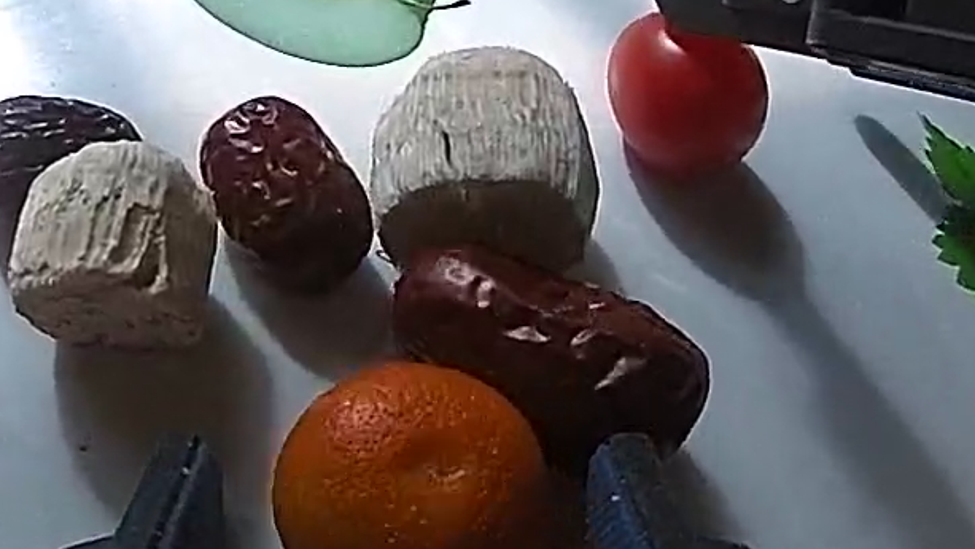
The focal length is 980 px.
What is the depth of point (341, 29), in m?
0.189
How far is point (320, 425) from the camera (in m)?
0.114
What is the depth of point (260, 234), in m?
0.142
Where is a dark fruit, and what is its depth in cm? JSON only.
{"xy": [26, 131], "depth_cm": 13.8}
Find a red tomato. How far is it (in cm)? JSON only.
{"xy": [689, 96], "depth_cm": 16.3}
